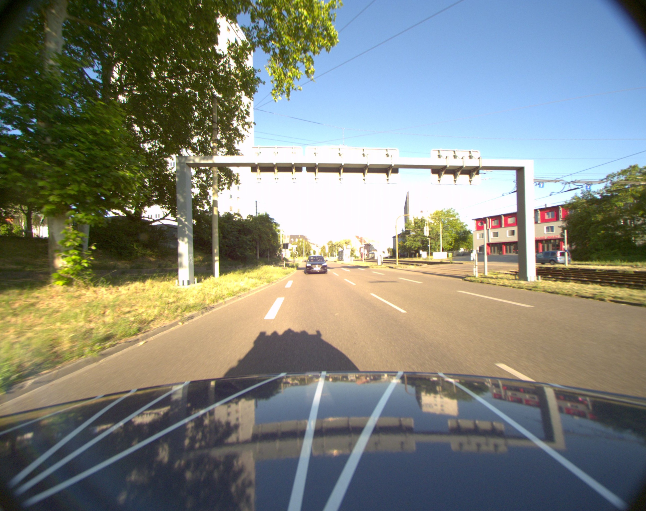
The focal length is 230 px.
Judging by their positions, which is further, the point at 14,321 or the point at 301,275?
the point at 301,275

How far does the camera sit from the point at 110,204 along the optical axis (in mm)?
6420

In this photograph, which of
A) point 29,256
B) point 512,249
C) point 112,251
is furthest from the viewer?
point 512,249

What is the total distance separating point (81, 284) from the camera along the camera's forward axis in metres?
6.83

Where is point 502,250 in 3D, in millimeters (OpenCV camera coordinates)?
(52800, -2151, 67093)

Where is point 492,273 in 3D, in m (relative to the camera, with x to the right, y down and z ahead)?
(11.81, 1.05, 15.92)

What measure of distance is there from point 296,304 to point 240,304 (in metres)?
2.11

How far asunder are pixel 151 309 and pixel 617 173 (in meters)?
61.1

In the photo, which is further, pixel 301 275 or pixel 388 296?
pixel 301 275

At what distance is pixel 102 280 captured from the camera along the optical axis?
936 centimetres

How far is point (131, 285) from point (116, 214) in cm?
379

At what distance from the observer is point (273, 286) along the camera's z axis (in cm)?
1313

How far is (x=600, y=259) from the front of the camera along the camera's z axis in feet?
92.7

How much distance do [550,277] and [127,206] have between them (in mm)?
20593

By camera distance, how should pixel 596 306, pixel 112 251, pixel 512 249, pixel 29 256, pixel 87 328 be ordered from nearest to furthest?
pixel 87 328 < pixel 596 306 < pixel 29 256 < pixel 112 251 < pixel 512 249

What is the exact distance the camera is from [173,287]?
9808 millimetres

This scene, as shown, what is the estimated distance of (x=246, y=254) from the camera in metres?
27.5

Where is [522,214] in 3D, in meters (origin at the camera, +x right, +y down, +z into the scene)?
(9.61, -2.09, 11.01)

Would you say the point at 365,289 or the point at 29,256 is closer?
the point at 365,289

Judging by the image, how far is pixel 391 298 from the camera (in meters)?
8.33

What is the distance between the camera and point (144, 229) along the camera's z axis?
18636 millimetres

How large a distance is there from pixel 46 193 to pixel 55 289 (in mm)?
2745

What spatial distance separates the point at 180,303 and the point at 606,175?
6342 cm
